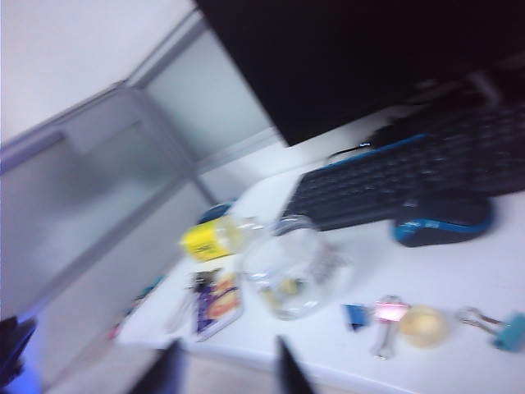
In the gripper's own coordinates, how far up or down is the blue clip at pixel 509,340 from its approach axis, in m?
Move 0.118 m down.
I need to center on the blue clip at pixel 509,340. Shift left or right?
Pretty sure it's right.
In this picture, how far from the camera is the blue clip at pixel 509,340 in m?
About 0.234 m.
